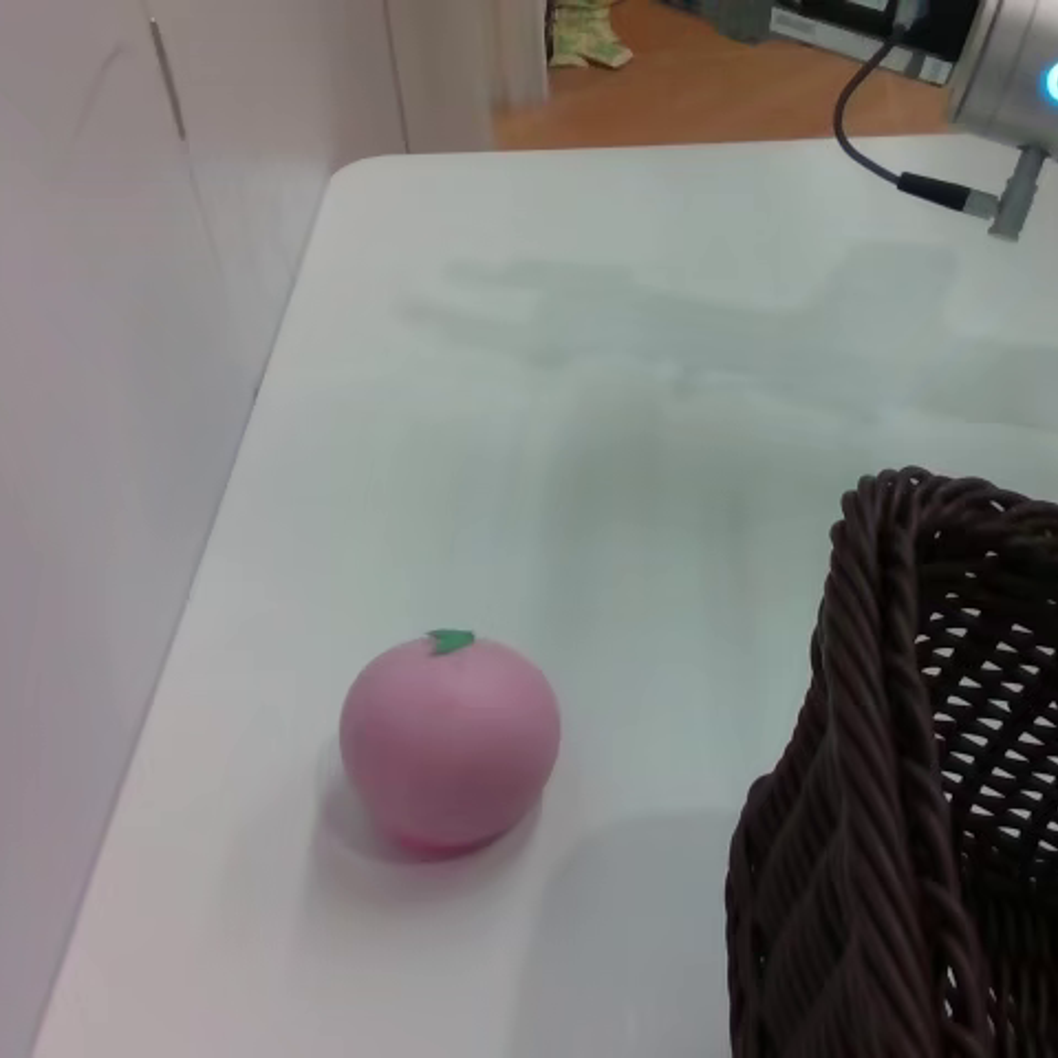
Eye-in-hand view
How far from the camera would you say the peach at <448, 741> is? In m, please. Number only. 0.364
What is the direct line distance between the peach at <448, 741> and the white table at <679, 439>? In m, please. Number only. 0.235
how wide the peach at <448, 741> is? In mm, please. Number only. 65
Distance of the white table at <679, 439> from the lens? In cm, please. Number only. 56.5
